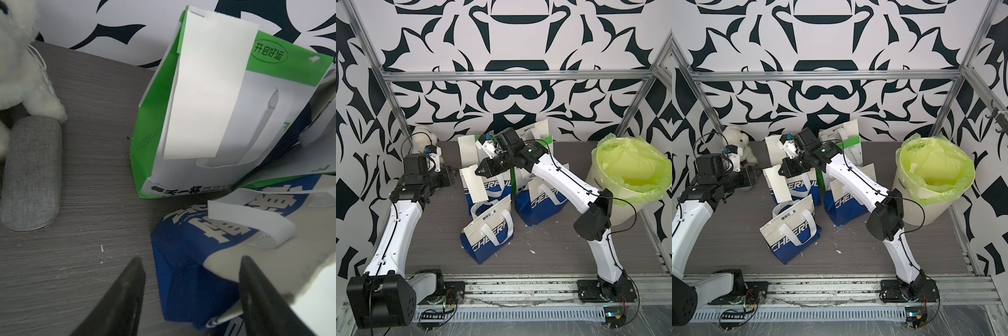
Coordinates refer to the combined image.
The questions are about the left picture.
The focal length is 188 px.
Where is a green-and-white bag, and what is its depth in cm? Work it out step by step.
Location: (292, 96)
Edges: (182, 194), (261, 29)
Apparent size = √((261 − 182)² + (194 − 29)²) = 183 px
Physical size ≈ 22.4 cm
Distance = focal length × physical size ÷ apparent size = 188 × 22.4 ÷ 183 = 23.0 cm
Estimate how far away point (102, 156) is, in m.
0.330
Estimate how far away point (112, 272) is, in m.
0.270
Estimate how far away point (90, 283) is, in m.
0.256
